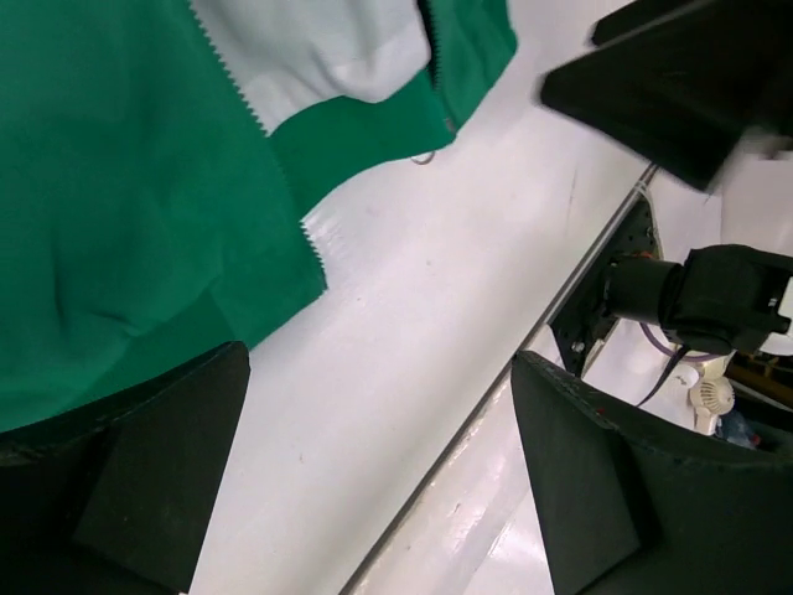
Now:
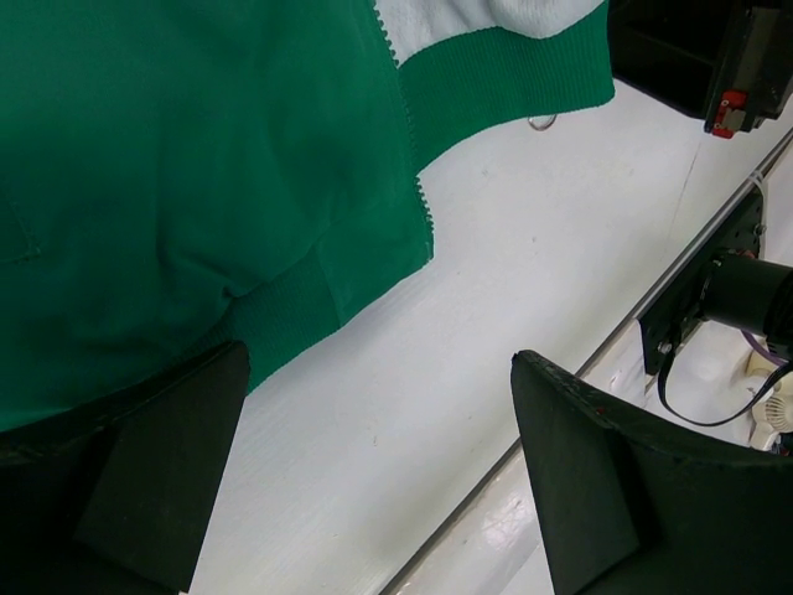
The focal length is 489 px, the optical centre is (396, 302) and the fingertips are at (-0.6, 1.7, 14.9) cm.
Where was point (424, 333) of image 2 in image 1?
[333, 354]
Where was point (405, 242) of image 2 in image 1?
[298, 277]
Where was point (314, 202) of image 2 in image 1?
[203, 253]
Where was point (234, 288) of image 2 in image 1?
[132, 329]
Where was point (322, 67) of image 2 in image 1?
[197, 145]
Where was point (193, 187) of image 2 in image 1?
[88, 253]
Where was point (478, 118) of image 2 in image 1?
[347, 167]
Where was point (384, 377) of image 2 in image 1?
[301, 397]
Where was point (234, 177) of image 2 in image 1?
[125, 241]
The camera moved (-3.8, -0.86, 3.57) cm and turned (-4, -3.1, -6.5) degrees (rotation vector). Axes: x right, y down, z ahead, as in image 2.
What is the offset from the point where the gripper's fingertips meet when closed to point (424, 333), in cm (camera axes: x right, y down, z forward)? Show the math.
Match in image 1: (333, 354)
Lens distortion: small
Corrected for the turn = (333, 354) rotated by (4, 3.1, 6.5) degrees = (356, 314)
Shift in x = 356 − 424 = -68 px
Pixels from centre = 356 − 396 = -40 px
Depth = (focal length × move right − pixels from centre × move ahead) / shift = (489 × (-3.8) − (-40) × 3.57) / (-68) = (-1858.2 − (-142.8)) / (-68) = -1715.4 / (-68) = 25.2 cm
Right of the camera = (x − centre x) × depth / focal length = (424 − 396) × 25.2 / 489 = 1.4 cm
Down from the camera = (y − centre y) × depth / focal length = (333 − 302) × 25.2 / 489 = 1.6 cm
Offset = (right, down, depth) − fingertips = (1.4, 1.6, 25.2) − (-0.6, 1.7, 14.9) = (2.0, -0.1, 10.3) cm
Would the fingertips close on that exact spot? no
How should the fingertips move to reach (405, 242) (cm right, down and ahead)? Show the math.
Match in image 1: (298, 277)
Lens distortion: small
Corrected for the turn = (298, 277) rotated by (4, 3.1, 6.5) degrees = (330, 234)
Shift in x = 330 − 405 = -75 px
Pixels from centre = 330 − 396 = -66 px
Depth = (focal length × move right − pixels from centre × move ahead) / shift = (489 × (-3.8) − (-66) × 3.57) / (-75) = (-1858.2 − (-235.62)) / (-75) = -1622.58 / (-75) = 21.6 cm
Right of the camera = (x − centre x) × depth / focal length = (405 − 396) × 21.6 / 489 = 0.4 cm
Down from the camera = (y − centre y) × depth / focal length = (242 − 302) × 21.6 / 489 = -2.7 cm
Offset = (right, down, depth) − fingertips = (0.4, -2.7, 21.6) − (-0.6, 1.7, 14.9) = (1.0, -4.4, 6.7) cm
Would the fingertips close on that exact spot? no
